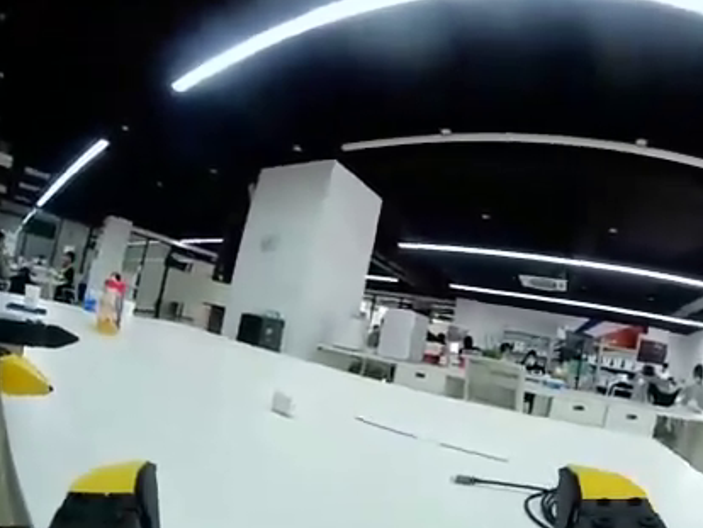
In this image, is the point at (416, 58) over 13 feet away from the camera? nope
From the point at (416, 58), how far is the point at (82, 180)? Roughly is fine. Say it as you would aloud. nineteen feet
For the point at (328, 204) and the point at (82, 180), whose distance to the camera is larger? the point at (82, 180)
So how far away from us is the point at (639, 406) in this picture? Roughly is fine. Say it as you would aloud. six feet
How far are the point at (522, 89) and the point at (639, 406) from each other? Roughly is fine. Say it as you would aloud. eight feet
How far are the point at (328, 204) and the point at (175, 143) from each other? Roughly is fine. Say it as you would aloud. seven feet
